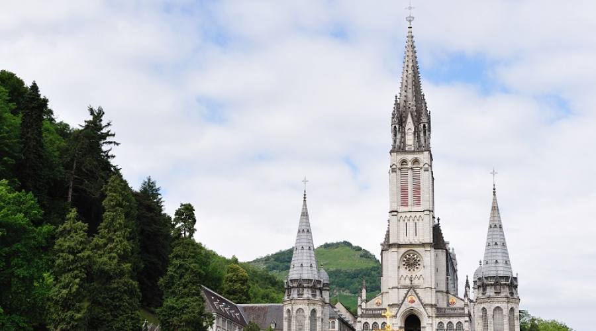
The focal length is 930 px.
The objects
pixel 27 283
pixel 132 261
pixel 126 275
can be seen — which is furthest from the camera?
pixel 132 261

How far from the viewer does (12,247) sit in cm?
5022

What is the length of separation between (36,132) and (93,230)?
1059cm

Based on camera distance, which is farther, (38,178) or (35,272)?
(38,178)

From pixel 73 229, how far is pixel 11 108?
21.5 metres

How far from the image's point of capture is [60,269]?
56.4 m

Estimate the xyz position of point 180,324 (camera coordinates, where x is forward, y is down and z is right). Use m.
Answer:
(64.88, 11.08, -8.21)

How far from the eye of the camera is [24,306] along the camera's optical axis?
5169 cm

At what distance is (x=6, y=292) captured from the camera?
50469 millimetres

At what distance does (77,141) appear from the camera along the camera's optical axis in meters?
79.2

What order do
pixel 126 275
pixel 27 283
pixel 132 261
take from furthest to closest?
pixel 132 261, pixel 126 275, pixel 27 283

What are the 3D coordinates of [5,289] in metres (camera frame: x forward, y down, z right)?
(50.47, 6.75, -15.89)

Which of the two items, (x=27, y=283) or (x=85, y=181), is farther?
(x=85, y=181)

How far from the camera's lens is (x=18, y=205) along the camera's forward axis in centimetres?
5284

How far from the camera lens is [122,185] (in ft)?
228

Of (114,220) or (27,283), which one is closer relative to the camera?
(27,283)

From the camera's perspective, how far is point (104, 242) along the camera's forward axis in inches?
2409

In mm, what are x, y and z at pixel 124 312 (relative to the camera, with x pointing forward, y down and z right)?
(59781, 9442, -11189)

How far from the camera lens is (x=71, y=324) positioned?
183 ft

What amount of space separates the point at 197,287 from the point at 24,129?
60.3 ft

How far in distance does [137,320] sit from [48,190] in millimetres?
18977

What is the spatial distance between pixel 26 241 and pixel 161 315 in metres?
16.5

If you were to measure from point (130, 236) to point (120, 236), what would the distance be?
8569 millimetres
